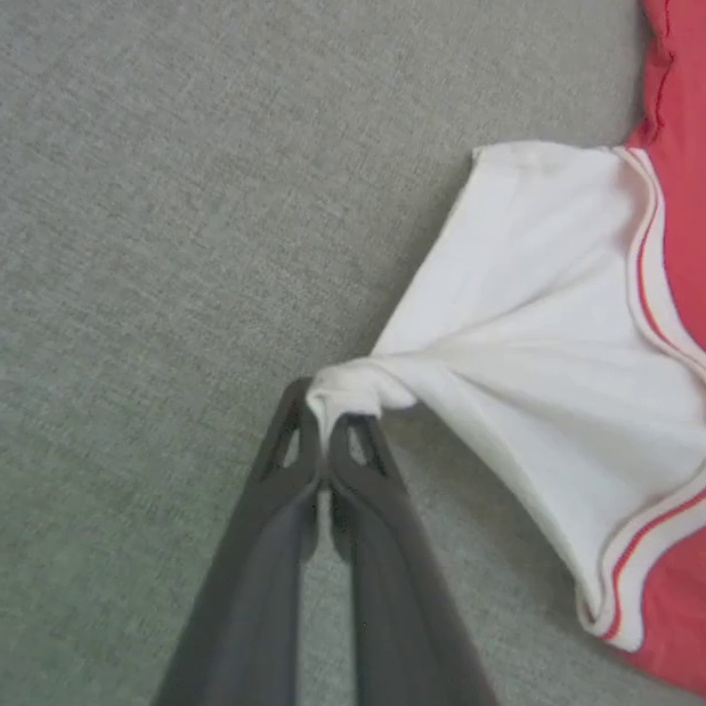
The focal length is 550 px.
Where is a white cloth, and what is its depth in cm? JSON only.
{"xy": [513, 345], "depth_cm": 14.1}
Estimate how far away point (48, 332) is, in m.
0.114
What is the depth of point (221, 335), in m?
0.126
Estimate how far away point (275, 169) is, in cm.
14.2
